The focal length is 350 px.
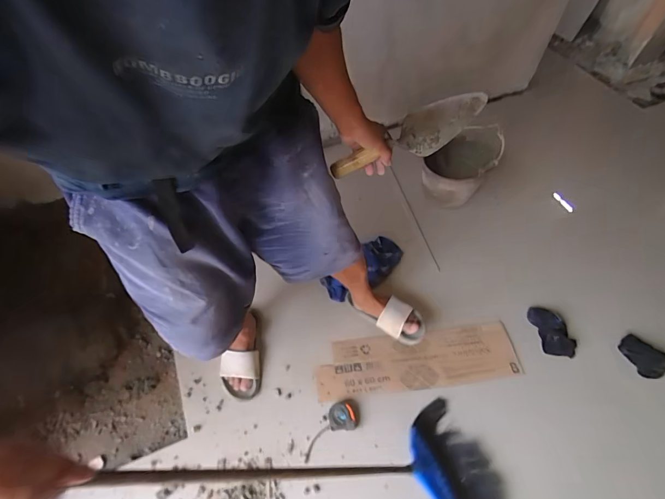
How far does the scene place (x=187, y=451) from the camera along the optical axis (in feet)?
3.01

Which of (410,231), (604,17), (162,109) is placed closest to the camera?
(162,109)

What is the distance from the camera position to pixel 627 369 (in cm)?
109.6

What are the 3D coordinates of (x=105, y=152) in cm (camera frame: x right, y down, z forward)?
(-19.6, -8.4, 30.1)

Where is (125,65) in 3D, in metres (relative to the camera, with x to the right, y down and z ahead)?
(-0.148, -0.131, 0.249)

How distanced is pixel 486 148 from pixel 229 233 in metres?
1.06

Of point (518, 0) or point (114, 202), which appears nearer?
point (114, 202)

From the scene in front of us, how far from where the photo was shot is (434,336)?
1.10 metres

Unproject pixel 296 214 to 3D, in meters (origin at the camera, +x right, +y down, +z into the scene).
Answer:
(-0.069, -0.067, 0.663)

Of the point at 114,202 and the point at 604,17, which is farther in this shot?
the point at 604,17

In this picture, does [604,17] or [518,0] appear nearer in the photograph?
[518,0]

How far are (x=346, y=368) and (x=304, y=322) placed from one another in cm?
19.3

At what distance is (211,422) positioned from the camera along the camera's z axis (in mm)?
962

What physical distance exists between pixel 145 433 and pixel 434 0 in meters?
1.74

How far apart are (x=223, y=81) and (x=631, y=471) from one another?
142.6 centimetres

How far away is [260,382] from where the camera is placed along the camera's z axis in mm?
1016

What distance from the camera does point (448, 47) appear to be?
140.4cm

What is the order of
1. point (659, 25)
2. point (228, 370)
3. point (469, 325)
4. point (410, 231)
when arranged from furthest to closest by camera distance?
1. point (659, 25)
2. point (410, 231)
3. point (469, 325)
4. point (228, 370)

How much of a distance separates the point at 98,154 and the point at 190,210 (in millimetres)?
244

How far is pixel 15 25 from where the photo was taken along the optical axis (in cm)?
18.3

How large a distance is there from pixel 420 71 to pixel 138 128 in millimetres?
1376

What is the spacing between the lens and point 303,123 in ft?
1.91

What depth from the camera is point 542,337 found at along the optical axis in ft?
3.60
